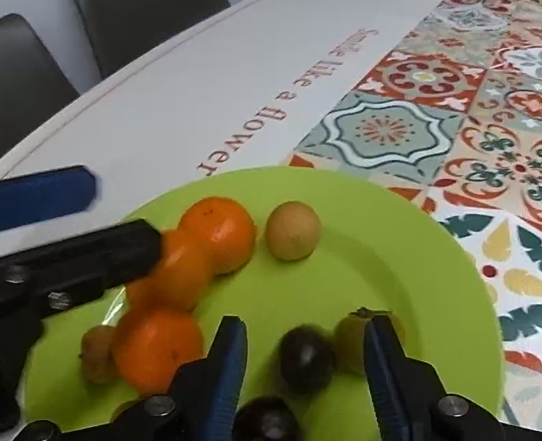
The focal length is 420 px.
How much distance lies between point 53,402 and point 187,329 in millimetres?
82

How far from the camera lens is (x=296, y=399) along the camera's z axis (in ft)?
0.537

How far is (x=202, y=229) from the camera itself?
0.200 m

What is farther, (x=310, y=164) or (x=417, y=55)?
(x=417, y=55)

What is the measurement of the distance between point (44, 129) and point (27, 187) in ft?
1.058

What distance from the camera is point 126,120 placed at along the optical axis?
376 millimetres

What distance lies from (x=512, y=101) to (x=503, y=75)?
0.159 feet

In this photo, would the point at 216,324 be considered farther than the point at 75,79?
No

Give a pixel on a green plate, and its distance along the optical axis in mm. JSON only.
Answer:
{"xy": [407, 237], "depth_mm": 195}

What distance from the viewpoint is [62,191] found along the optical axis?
0.147 meters

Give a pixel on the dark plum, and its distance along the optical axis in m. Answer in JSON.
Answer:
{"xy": [306, 359], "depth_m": 0.153}

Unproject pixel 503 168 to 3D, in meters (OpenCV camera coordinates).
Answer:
(0.152, -0.034, 0.241)

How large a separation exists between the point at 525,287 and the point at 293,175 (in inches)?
5.61

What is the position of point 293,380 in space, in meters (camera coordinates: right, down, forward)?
(0.008, 0.062, 0.154)

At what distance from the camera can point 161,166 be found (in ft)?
1.008

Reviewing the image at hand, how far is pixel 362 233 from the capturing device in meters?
0.207

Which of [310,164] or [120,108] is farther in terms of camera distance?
[120,108]

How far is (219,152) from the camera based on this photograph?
0.306 meters

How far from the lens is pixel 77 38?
837 mm
